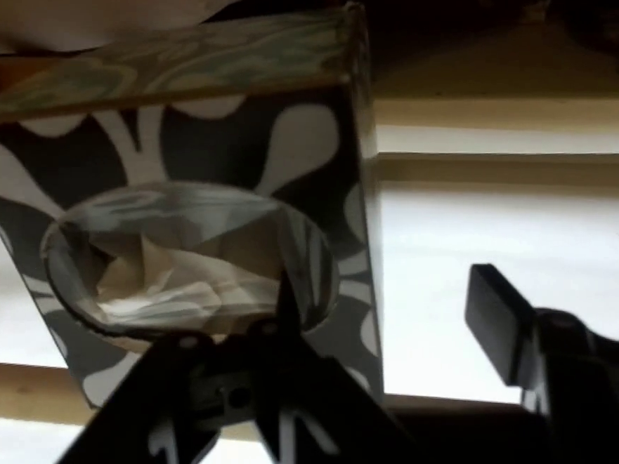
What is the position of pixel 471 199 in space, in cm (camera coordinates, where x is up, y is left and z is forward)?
(2.1, -10.6, 34.3)

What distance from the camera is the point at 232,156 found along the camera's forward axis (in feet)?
0.428

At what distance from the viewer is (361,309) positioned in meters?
0.152

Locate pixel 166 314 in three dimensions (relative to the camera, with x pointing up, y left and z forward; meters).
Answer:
(-0.025, 0.044, 0.157)

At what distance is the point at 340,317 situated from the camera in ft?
0.505

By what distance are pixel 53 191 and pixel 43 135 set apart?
0.62 inches

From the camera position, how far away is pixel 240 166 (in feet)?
0.432

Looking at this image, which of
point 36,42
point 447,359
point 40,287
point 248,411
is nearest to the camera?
point 248,411

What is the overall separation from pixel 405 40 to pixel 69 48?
0.680 m

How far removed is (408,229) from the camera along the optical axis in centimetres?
32.7

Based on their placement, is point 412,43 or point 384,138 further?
point 412,43

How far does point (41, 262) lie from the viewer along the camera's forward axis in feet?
0.488

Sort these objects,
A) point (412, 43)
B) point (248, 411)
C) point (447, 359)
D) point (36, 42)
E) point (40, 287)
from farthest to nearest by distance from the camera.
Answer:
point (412, 43) → point (36, 42) → point (447, 359) → point (40, 287) → point (248, 411)

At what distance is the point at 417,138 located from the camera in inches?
18.32

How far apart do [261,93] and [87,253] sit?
7.1 cm

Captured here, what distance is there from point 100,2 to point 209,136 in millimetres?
316

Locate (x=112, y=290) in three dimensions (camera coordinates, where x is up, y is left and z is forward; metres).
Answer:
(-0.018, 0.060, 0.154)

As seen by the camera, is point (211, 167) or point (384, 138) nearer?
point (211, 167)

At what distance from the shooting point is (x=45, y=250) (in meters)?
0.147

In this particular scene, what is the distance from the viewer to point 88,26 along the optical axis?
1.298ft

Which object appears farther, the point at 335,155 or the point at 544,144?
the point at 544,144

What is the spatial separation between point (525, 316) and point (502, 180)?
0.238 meters
